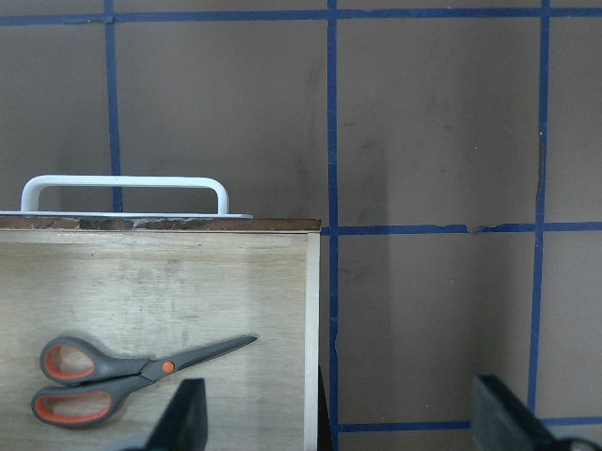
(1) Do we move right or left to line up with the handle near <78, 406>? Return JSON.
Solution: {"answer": "left"}
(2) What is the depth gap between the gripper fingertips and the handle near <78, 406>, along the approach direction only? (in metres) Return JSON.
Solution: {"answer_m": 0.22}
